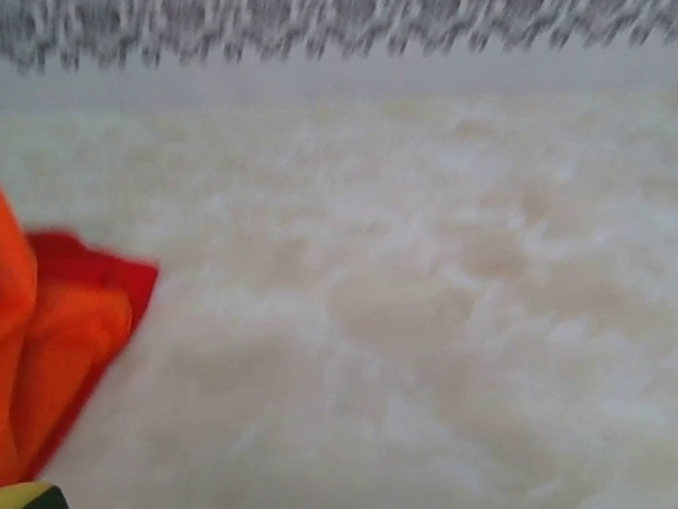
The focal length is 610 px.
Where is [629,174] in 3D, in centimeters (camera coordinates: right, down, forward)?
(18.2, -5.0, 37.8)

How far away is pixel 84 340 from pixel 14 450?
5.6 cm

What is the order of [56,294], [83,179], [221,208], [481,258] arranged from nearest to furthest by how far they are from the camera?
[56,294] → [481,258] → [221,208] → [83,179]

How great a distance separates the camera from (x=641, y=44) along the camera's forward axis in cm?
45.2

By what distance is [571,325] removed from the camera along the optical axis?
28.1 centimetres

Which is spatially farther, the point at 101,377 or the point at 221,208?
the point at 221,208

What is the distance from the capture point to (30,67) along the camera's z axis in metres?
0.467

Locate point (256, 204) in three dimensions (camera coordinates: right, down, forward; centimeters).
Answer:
(-4.9, -3.0, 37.6)

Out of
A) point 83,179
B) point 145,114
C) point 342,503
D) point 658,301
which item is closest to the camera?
point 342,503

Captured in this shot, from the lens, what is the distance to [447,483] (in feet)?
0.727

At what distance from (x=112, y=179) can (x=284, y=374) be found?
0.213 m

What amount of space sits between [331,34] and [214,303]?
0.238 m

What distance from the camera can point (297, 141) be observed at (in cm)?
43.2

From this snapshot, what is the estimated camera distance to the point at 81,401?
25.8 cm

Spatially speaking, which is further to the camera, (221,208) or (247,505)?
(221,208)

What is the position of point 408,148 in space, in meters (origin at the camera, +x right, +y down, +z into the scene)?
(0.048, -0.071, 0.418)

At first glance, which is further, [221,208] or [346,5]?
[346,5]

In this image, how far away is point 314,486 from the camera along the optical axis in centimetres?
22.5

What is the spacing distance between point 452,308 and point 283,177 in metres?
0.157

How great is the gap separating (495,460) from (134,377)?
0.160m

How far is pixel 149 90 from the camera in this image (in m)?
0.476

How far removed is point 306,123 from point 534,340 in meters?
0.249

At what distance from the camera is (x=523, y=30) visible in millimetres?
447
